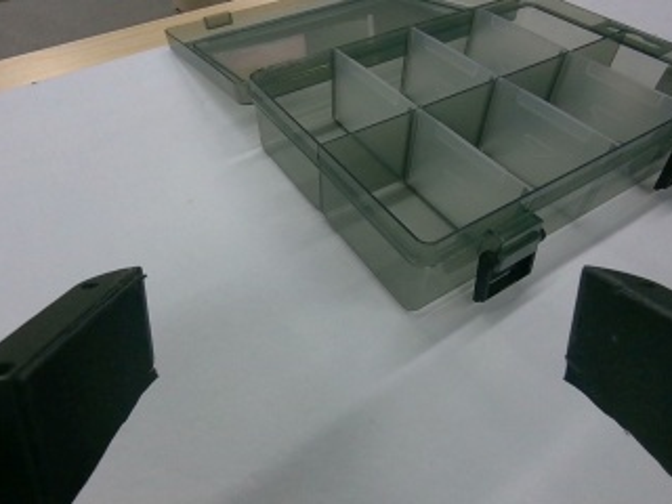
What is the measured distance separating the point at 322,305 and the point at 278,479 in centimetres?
6.5

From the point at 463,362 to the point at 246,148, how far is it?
0.514ft

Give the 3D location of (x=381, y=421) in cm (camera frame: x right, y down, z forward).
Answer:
(1.5, 5.6, 15.1)

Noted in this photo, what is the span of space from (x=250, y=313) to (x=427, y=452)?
8.0 cm

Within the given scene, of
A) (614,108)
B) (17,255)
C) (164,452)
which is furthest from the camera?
(614,108)

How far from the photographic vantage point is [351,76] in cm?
22.5

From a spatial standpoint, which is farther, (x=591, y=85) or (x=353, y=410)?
(x=591, y=85)

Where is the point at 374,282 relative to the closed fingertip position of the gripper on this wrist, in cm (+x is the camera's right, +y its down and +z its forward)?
(1.0, 0.5, 7.4)

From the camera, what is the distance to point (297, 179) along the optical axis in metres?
0.218

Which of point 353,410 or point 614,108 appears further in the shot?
point 614,108

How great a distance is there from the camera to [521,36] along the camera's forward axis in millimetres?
245

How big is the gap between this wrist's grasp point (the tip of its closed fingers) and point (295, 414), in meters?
0.063

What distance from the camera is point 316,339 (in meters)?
0.170

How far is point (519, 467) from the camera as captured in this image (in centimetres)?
14.2

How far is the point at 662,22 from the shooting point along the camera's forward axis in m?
0.364

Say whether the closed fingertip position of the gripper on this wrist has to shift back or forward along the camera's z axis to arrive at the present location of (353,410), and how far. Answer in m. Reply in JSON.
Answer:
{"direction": "forward", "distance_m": 0.039}

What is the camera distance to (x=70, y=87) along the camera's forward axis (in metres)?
0.286

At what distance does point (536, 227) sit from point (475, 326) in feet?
0.141

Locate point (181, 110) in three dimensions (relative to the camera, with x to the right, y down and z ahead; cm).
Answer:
(-9.2, -8.5, 26.9)

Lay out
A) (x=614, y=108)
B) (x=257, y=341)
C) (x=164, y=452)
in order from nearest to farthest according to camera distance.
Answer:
(x=164, y=452) < (x=257, y=341) < (x=614, y=108)

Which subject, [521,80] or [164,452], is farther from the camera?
[521,80]

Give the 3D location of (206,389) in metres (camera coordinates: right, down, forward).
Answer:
(-0.045, 0.048, 0.157)

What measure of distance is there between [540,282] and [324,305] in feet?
0.294

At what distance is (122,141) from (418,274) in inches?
7.33

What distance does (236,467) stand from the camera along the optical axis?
140 mm

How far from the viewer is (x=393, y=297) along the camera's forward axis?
182mm

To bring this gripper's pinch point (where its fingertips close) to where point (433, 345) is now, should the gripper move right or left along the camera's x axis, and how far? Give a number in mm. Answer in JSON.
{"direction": "right", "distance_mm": 30}
